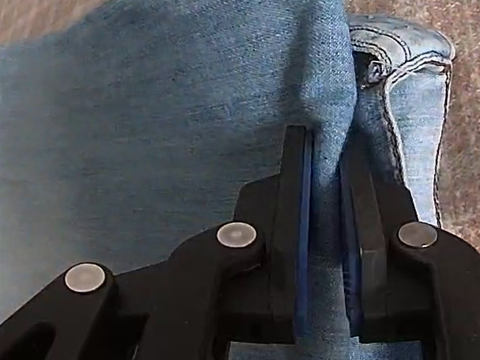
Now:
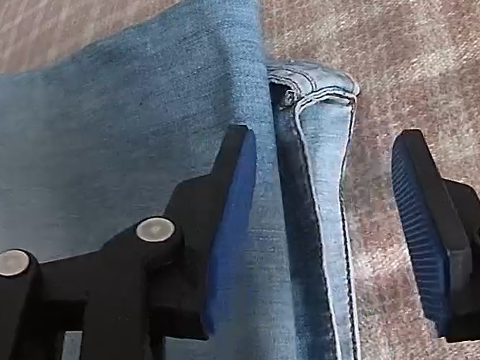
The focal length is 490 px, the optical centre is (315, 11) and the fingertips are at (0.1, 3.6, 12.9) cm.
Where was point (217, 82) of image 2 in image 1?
[288, 54]
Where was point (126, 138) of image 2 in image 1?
[157, 123]
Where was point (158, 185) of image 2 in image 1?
[204, 184]
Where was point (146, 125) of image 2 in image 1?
[184, 107]
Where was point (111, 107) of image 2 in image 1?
[137, 81]
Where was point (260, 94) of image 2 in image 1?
[339, 68]
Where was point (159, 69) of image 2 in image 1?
[197, 34]
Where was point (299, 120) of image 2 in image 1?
[388, 102]
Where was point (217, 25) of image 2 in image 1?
out of view
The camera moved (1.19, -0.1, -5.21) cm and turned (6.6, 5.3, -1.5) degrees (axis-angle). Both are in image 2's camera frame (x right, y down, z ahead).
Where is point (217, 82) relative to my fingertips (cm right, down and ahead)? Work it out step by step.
Same point in image 1: (288, 54)
Lens distortion: small
With the camera's turn undone = (288, 54) rotated by (-6.6, -5.3, 1.5) degrees = (239, 111)
Parallax in y = 111 − 82 = 29 px
Pixels from centre = 111 − 11 = 100 px
Depth = (focal length × move down − pixels from centre × move ahead) ÷ parallax = (490 × (-0.1) − 100 × (-5.21)) ÷ 29 = (-49 − (-521)) ÷ 29 = 472 ÷ 29 = 16.3 cm
Right of the camera = (x − centre x) × depth ÷ focal length = (217 − 315) × 16.3 ÷ 490 = -3.3 cm
Down from the camera = (y − centre y) × depth ÷ focal length = (82 − 11) × 16.3 ÷ 490 = 2.4 cm
From the fingertips = (right, down, depth) − fingertips = (-3.3, 2.4, 16.3) − (0.1, 3.6, 12.9) = (-3.4, -1.2, 3.4) cm
Would the fingertips close on that exact spot? no
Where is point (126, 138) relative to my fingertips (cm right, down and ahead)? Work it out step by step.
Same point in image 1: (157, 123)
Lens distortion: too large to triangulate
Estimated depth ≈ 19.4 cm
Right of the camera ≈ -8.1 cm
Down from the camera ≈ 5.5 cm
From the fingertips = (right, down, depth) − fingertips = (-8.1, 5.5, 19.4) − (0.1, 3.6, 12.9) = (-8.2, 1.9, 6.5) cm
Would the fingertips close on that exact spot? no
